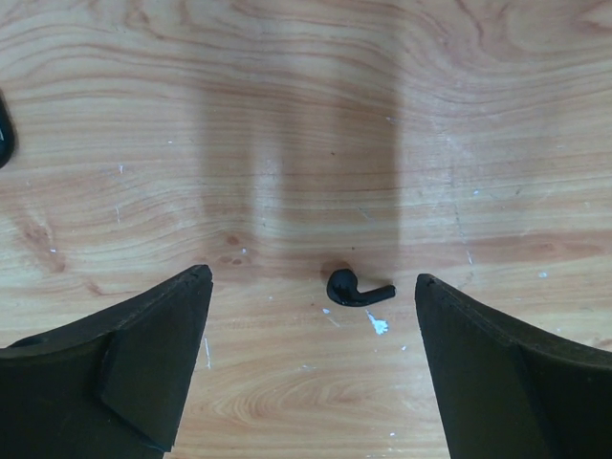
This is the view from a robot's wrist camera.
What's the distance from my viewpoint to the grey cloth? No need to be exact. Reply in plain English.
I don't see the grey cloth anywhere in the frame.
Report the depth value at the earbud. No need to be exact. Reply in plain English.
Estimated at 0.18 m.
